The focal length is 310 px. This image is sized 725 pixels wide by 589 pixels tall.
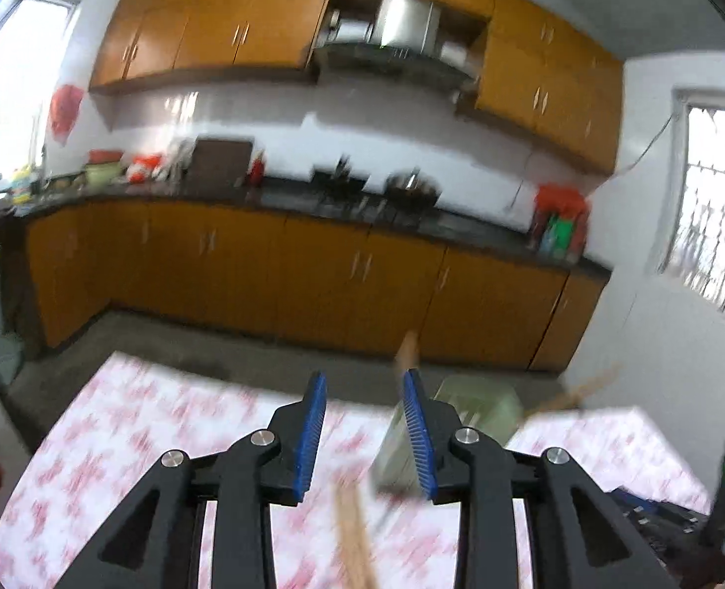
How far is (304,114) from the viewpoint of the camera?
5.365ft

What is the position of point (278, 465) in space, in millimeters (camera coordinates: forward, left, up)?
(71, 23, -46)

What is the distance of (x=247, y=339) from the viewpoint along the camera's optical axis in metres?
1.61

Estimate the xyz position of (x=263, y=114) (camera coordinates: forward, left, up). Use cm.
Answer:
(161.6, 62.4, 114.1)

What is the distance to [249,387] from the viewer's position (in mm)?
1261

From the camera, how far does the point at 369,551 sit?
0.24m

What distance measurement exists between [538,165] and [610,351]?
53.22 inches

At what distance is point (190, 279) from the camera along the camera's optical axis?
1.41 m

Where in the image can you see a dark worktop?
(465,226)

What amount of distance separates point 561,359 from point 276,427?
2.18 metres

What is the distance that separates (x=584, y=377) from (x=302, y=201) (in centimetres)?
203.3

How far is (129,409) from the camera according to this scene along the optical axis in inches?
12.59

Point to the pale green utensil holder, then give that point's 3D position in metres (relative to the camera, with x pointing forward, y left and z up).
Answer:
(470, 417), at (0.324, -0.127, -0.144)

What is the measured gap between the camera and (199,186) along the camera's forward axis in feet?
4.85

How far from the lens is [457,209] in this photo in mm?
1899

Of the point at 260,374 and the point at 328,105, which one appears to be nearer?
the point at 260,374

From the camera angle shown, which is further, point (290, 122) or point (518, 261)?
point (290, 122)

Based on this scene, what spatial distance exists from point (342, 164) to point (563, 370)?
6.391ft

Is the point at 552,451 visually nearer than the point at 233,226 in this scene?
Yes
